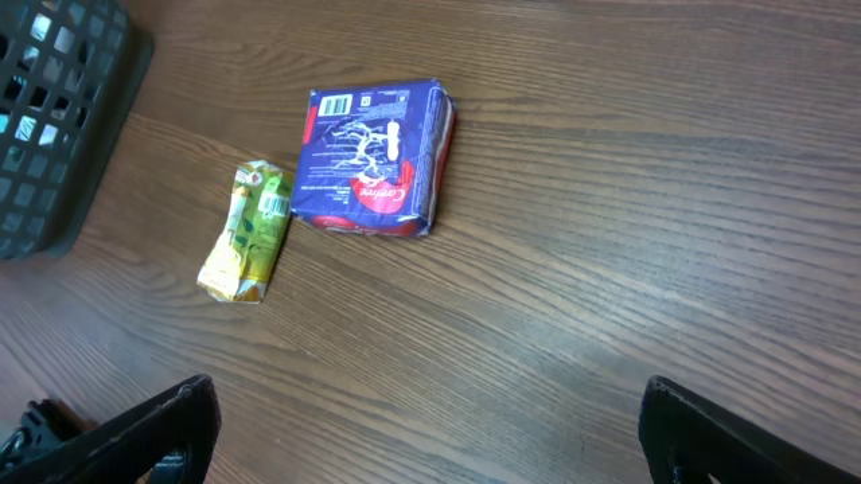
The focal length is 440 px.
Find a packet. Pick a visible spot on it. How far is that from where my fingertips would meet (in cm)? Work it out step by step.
Where the fingertips would meet: at (425, 399), depth ≈ 9.5 cm
Packet: at (234, 276), depth ≈ 40.3 cm
Forward = object depth − fingertip depth = 40.3 − 9.5 = 30.8 cm
Right of the fingertips ≈ -17.7 cm
Down from the fingertips ≈ -0.1 cm
Total distance = √(forward² + right² + down²) = √(30.8² + (-17.7)² + (-0.1)²) = 35.5 cm
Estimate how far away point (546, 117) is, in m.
0.36
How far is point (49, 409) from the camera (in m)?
0.51
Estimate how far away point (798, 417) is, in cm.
26.2
